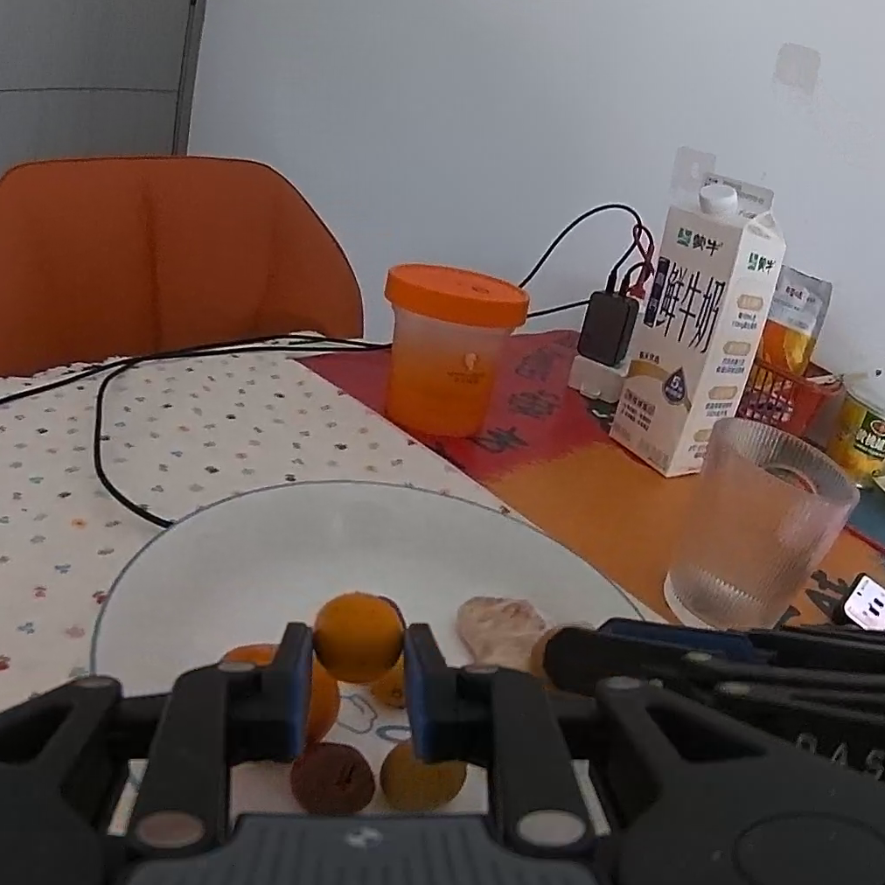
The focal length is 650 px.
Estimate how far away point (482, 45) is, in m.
0.835
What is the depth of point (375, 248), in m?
1.138
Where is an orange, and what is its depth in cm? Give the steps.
Pixel: (357, 629)
Opposite edges: (353, 683), (363, 593)
Span in the image = √((363 - 353)² + (683 - 593)²) = 91 px
True span ≈ 2.1 cm
Depth = focal length · true span / span in the image = 650 · 2.1 / 91 = 15.0 cm
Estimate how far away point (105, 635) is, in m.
0.201
